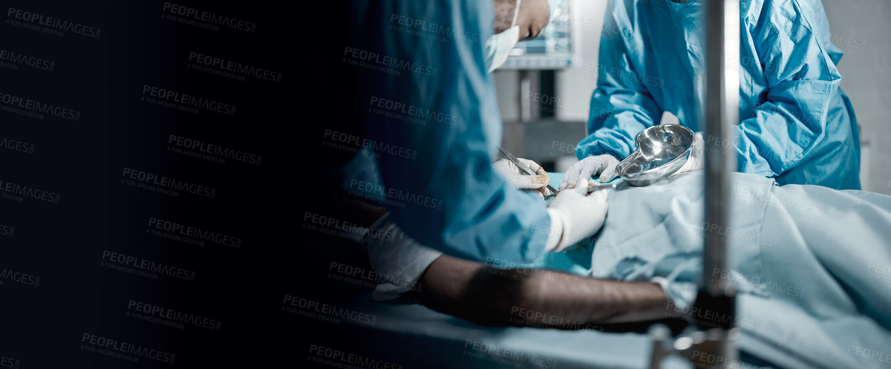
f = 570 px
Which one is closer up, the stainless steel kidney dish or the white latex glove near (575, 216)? The white latex glove
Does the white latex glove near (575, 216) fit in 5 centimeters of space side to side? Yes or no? No
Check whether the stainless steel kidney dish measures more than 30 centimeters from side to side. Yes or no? No
